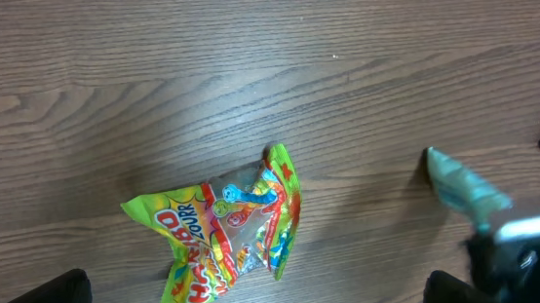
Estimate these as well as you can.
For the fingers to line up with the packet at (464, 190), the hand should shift 8 inches to the right.
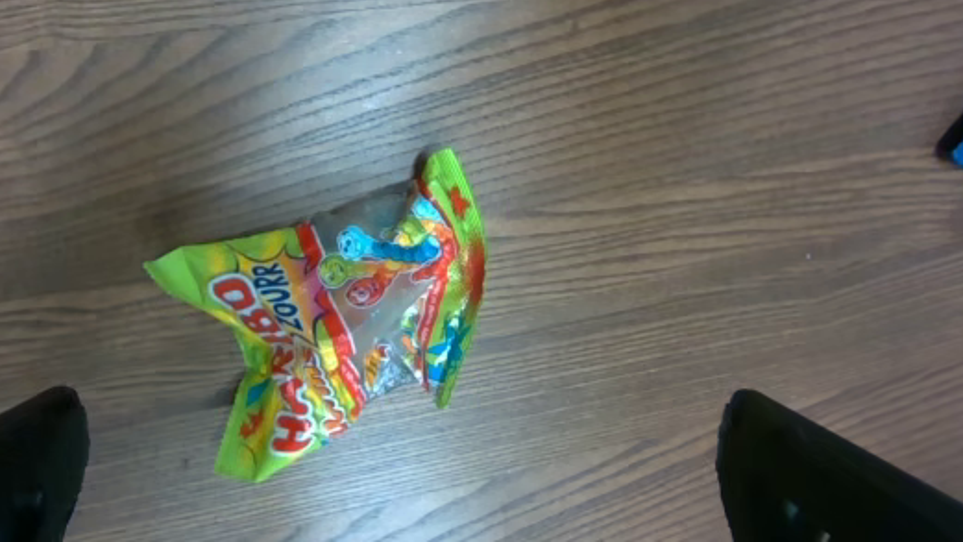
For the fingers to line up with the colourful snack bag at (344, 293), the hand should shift 1 inch to the left.
